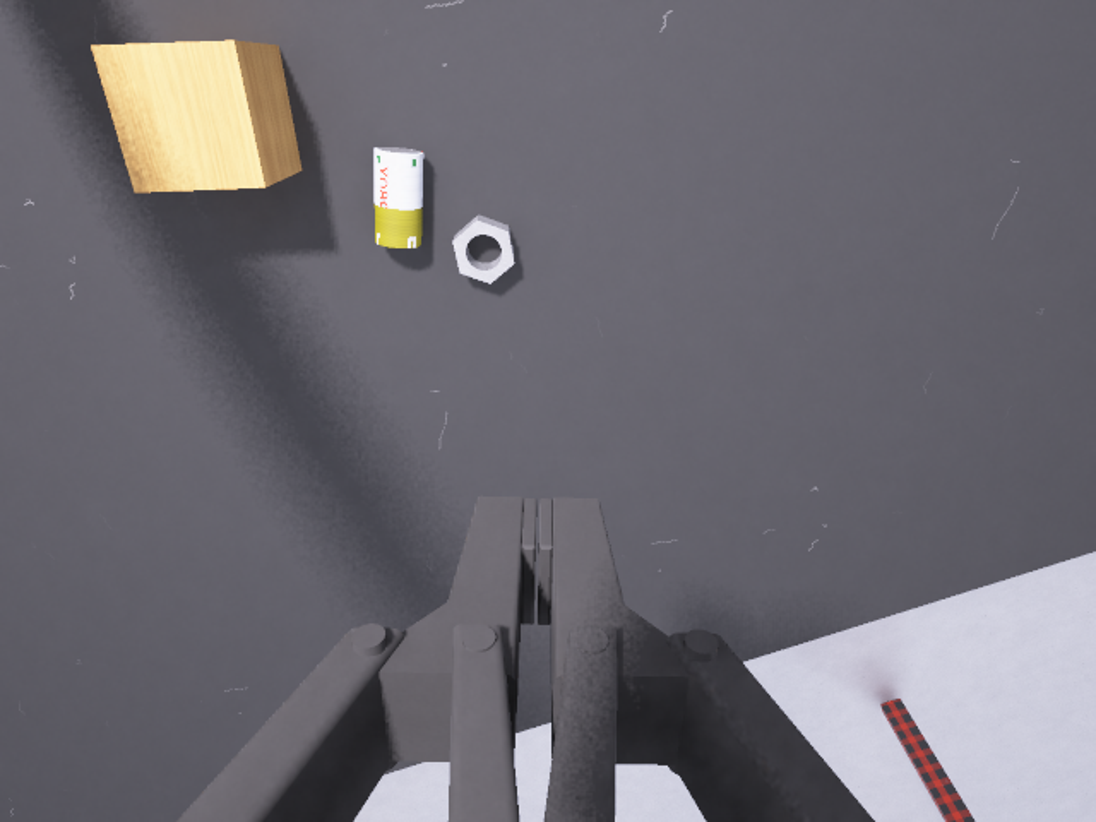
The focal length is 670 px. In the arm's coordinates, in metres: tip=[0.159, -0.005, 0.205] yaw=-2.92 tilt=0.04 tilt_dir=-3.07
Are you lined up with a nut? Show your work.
Nut: pixel (480, 268)
Going straight down, the gripper lands at: (523, 226)
Gap right in the image ~ -0.025 m
Gap up in the image ~ -0.022 m
Image right, in the arm's axes = (cos(yaw), sin(yaw)) = (cos(-2.92), sin(-2.92)) = (-0.976, -0.220)
Image up, in the arm's axes = (-sin(yaw), cos(yaw)) = (0.220, -0.976)
Move = gap right * image right + gap up * image up = -0.025 * (-0.976, -0.220) + (-0.022) * (0.220, -0.976) = (0.020, 0.027) m
Goal = tip + move = (0.159, -0.005) + (0.020, 0.027) = (0.179, 0.022) m
Distance to move = sqrt(0.020**2 + 0.027**2) = 0.034 m
Lined up (within 0.02 m)? 0.034 >= 0.02, so no
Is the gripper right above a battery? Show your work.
Battery: pixel (398, 197)
Going straight down, the gripper lands at: (523, 226)
Gap right in the image ~ -0.067 m
Gap up in the image ~ 0.019 m
Image right, in the arm's axes = (cos(yaw), sin(yaw)) = (cos(-2.92), sin(-2.92)) = (-0.976, -0.220)
Image up, in the arm's axes = (-sin(yaw), cos(yaw)) = (0.220, -0.976)
Move = gap right * image right + gap up * image up = -0.067 * (-0.976, -0.220) + 0.019 * (0.220, -0.976) = (0.070, -0.004) m
Goal = tip + move = (0.159, -0.005) + (0.070, -0.004) = (0.229, -0.009) m
Distance to move = sqrt(0.070**2 + (-0.004)**2) = 0.070 m
Lined up (within 0.02 m)? 0.070 >= 0.02, so no
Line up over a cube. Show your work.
Cube: pixel (199, 113)
Going straight down, the gripper lands at: (523, 226)
Gap right in the image ~ -0.148 m
Gap up in the image ~ 0.061 m
Image right, in the arm's axes = (cos(yaw), sin(yaw)) = (cos(-2.92), sin(-2.92)) = (-0.976, -0.220)
Image up, in the arm's axes = (-sin(yaw), cos(yaw)) = (0.220, -0.976)
Move = gap right * image right + gap up * image up = -0.148 * (-0.976, -0.220) + 0.061 * (0.220, -0.976) = (0.158, -0.027) m
Goal = tip + move = (0.159, -0.005) + (0.158, -0.027) = (0.317, -0.032) m
Distance to move = sqrt(0.158**2 + (-0.027)**2) = 0.160 m
Lined up before the move (within 0.02 m)? 0.160 >= 0.02, so no
